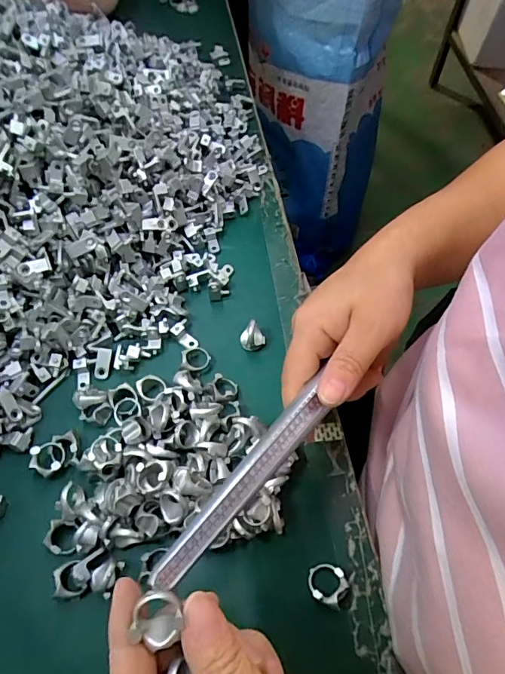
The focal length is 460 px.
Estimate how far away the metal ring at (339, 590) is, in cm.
26.8
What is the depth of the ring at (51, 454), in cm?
30.3
